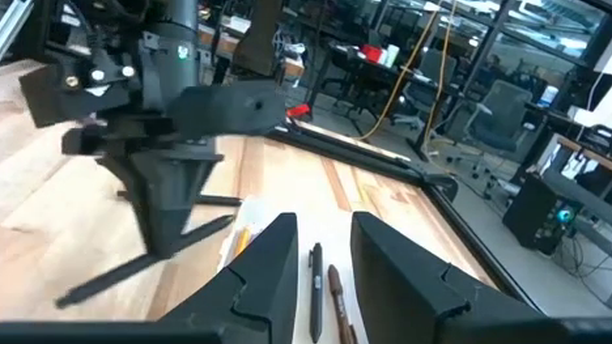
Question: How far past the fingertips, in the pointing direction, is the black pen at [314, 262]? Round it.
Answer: 11in

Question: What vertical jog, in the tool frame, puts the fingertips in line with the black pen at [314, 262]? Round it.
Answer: 8in down

